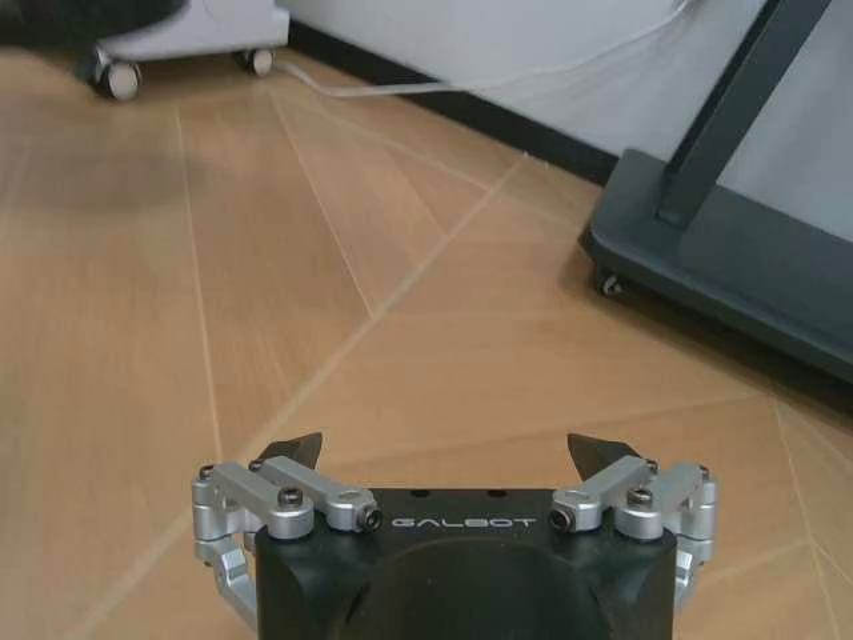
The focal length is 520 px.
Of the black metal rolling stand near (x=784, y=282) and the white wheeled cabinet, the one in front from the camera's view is the black metal rolling stand.
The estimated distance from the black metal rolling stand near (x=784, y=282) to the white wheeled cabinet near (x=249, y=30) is 79 centimeters.
